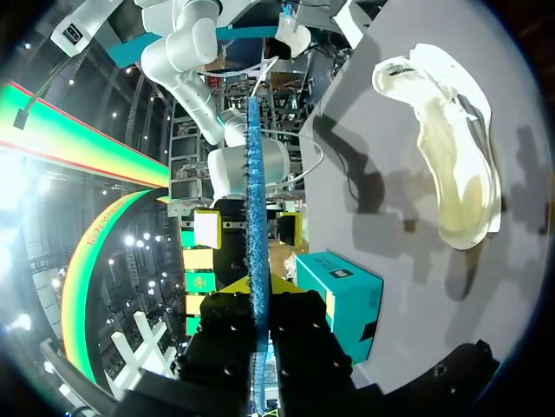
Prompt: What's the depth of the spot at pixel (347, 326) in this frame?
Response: Roughly 34.9 cm.

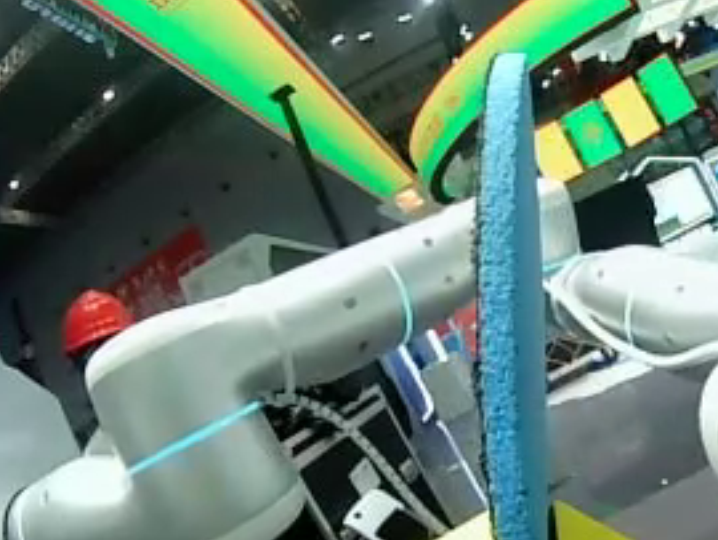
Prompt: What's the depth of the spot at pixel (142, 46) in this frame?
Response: Roughly 619.6 cm.

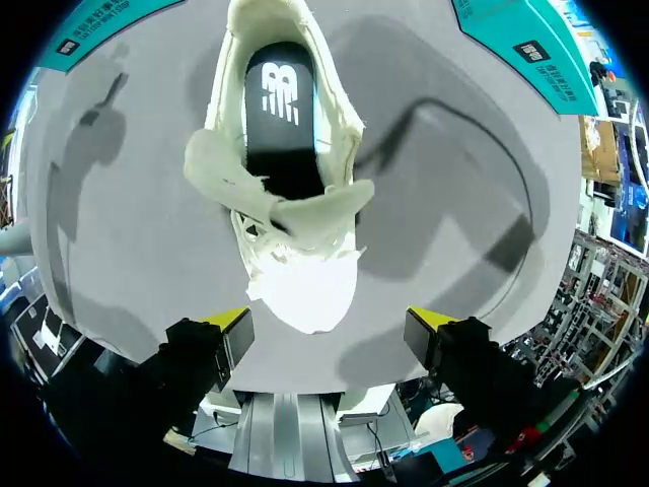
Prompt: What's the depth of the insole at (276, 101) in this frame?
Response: Roughly 14.5 cm.

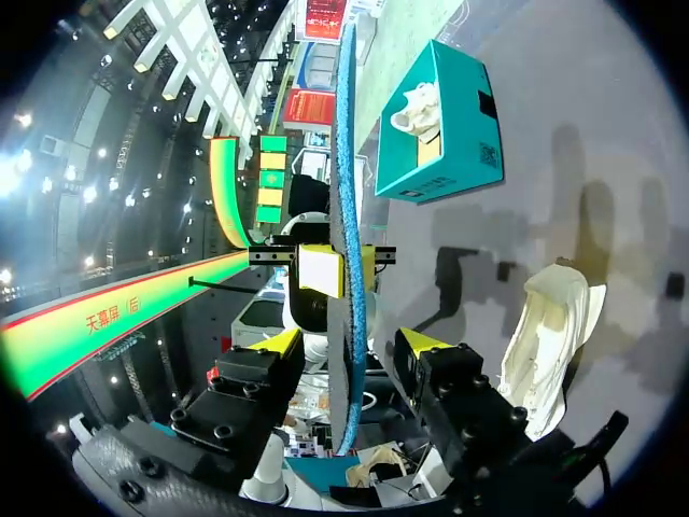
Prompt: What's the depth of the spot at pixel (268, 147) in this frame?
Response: Roughly 711.5 cm.

